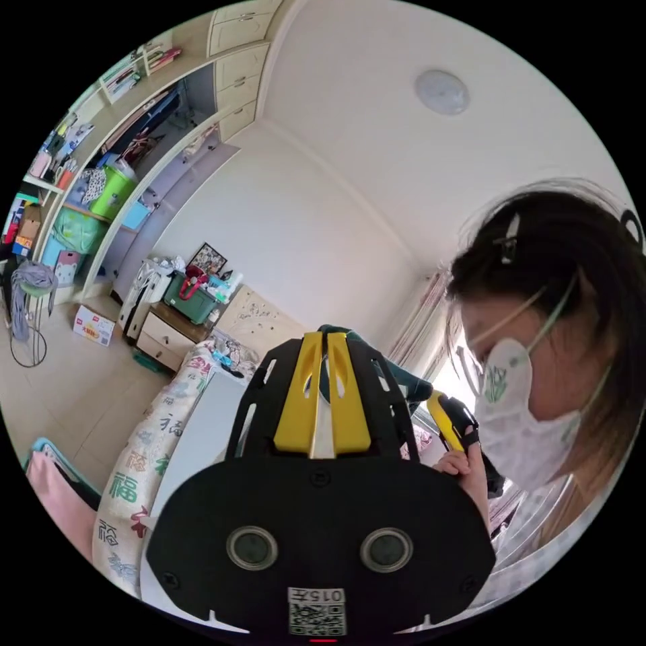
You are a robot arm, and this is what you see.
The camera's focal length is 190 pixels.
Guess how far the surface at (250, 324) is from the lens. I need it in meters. Roughly 2.739 meters from the viewpoint.
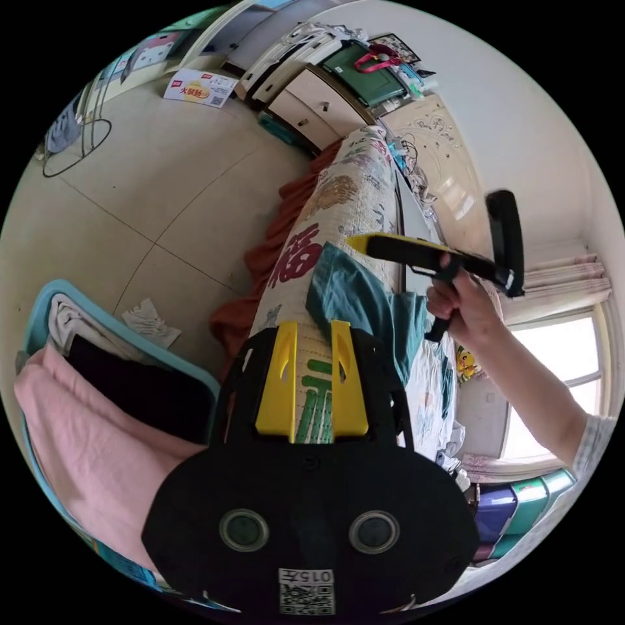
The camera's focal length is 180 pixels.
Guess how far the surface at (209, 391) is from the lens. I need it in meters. Roughly 0.364 meters from the viewpoint.
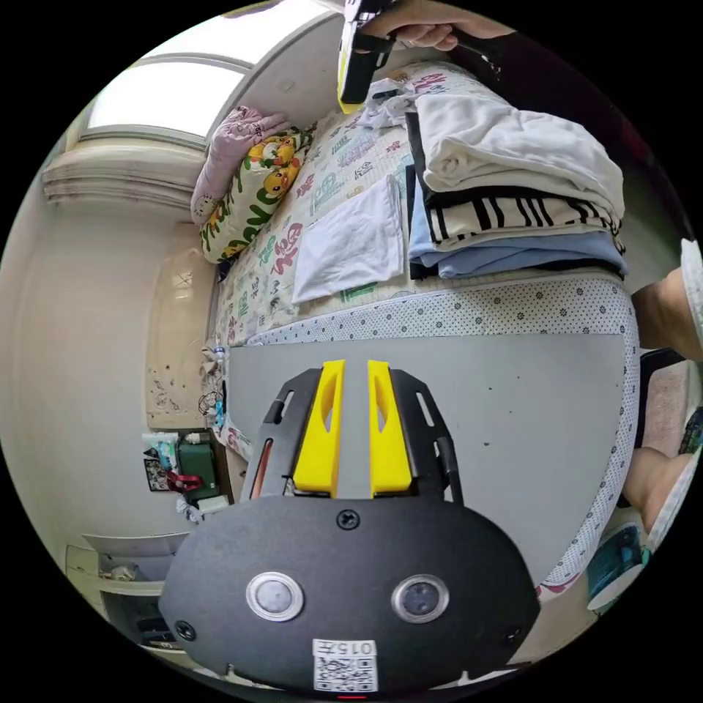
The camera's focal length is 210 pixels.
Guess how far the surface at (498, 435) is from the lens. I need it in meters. Roughly 0.322 meters from the viewpoint.
